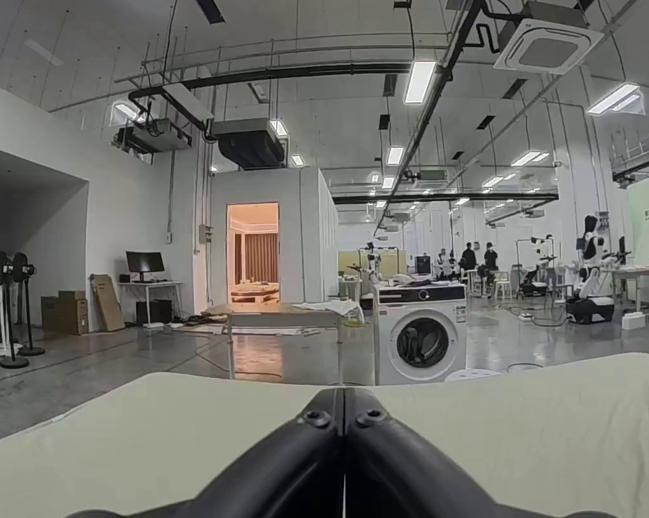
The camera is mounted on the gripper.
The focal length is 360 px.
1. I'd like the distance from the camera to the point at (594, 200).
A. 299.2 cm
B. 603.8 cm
B. 603.8 cm
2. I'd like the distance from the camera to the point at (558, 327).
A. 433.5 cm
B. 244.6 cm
A. 433.5 cm
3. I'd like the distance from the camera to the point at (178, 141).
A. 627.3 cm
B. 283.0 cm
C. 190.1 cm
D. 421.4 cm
A. 627.3 cm
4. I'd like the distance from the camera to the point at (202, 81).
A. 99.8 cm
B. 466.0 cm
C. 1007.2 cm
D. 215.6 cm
B. 466.0 cm
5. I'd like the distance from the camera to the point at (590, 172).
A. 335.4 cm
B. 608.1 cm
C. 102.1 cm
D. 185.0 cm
B. 608.1 cm
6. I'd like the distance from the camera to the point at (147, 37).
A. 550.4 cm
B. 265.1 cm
A. 550.4 cm
